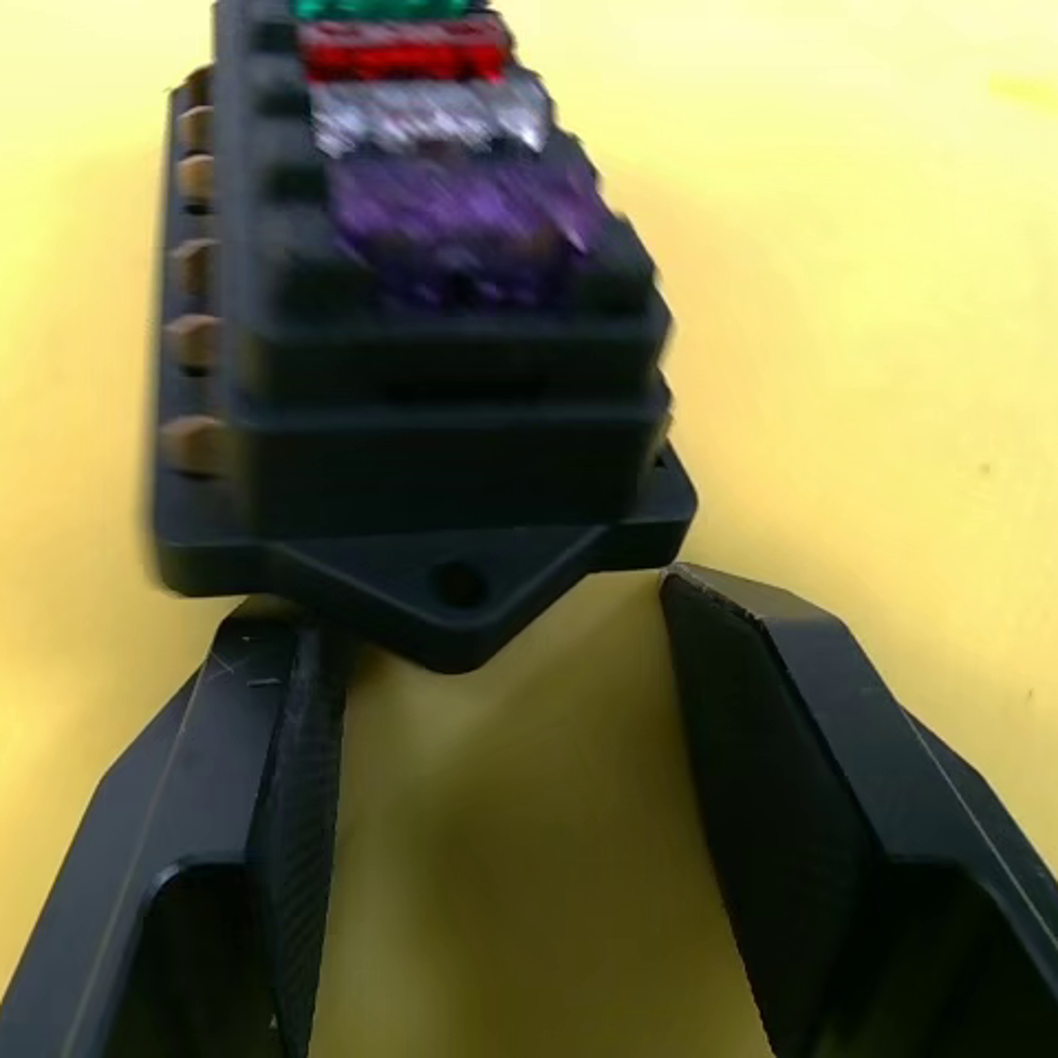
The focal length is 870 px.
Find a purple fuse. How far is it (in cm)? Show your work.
Position in the image: (452, 232)
Endpoints: (340, 233), (594, 233)
Size in pixels = 594 - 340 = 254 px
Physical size ≈ 2.2 cm
Depth = focal length * physical size / size in pixels = 870 * 2.2 / 254 = 7.5 cm
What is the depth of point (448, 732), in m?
0.092
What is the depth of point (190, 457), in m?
0.080
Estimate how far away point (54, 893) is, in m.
0.058
